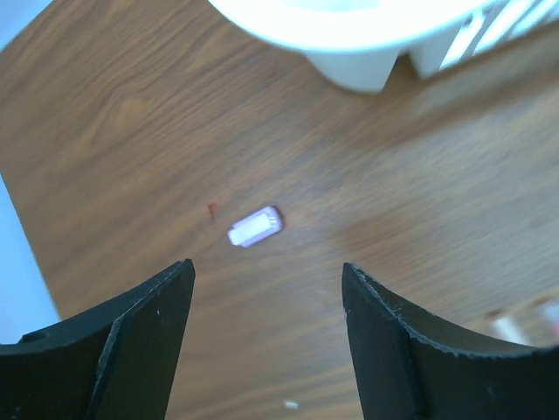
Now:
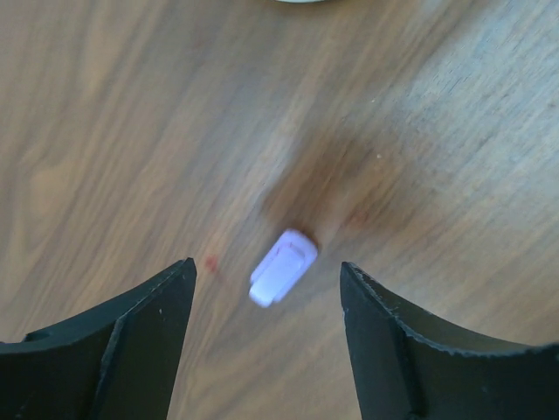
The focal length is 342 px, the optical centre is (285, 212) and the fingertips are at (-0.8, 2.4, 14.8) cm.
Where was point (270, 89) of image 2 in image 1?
[299, 120]
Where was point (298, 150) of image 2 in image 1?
[299, 162]
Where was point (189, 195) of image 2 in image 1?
[221, 159]
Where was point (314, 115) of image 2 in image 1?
[317, 146]
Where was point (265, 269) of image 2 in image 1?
[245, 223]
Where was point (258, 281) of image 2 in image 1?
[236, 229]
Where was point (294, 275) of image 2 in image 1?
[261, 233]
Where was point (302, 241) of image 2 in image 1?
[276, 216]
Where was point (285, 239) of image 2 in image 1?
[266, 210]
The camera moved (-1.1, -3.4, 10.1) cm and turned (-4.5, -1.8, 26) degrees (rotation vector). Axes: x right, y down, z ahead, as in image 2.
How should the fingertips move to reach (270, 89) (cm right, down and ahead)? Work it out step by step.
Same point in image 1: (299, 120)
Lens distortion: small
With the camera's turn undone = (299, 120) rotated by (4.5, 1.8, -26) degrees = (261, 92)
Parallax in x = 261 - 270 = -9 px, too small to triangulate
Depth by eye: about 18.3 cm
Right of the camera = (x - centre x) * depth / focal length = (270 - 285) * 18.3 / 342 = -0.8 cm
Down from the camera = (y - centre y) * depth / focal length = (89 - 212) * 18.3 / 342 = -6.6 cm
From the fingertips = (right, down, depth) - fingertips = (-0.8, -6.6, 18.3) - (-0.8, 2.4, 14.8) = (0.0, -9.0, 3.5) cm
Would the fingertips close on that exact spot? no
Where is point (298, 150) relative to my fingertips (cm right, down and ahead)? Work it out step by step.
Same point in image 1: (299, 162)
Lens distortion: small
With the camera's turn undone = (299, 162) rotated by (4.5, 1.8, -26) degrees = (280, 132)
Parallax in x = 280 - 298 = -18 px
Pixels from centre = 280 - 285 = -5 px
Depth = (focal length * move right - pixels from centre * move ahead) / parallax = (342 * (-1.1) - (-5) * 10.1) / (-18) = (-376.2 - (-50.5)) / (-18) = -325.7 / (-18) = 18.1 cm
Right of the camera = (x - centre x) * depth / focal length = (298 - 285) * 18.1 / 342 = 0.7 cm
Down from the camera = (y - centre y) * depth / focal length = (150 - 212) * 18.1 / 342 = -3.3 cm
From the fingertips = (right, down, depth) - fingertips = (0.7, -3.3, 18.1) - (-0.8, 2.4, 14.8) = (1.5, -5.7, 3.3) cm
Would the fingertips close on that exact spot? no
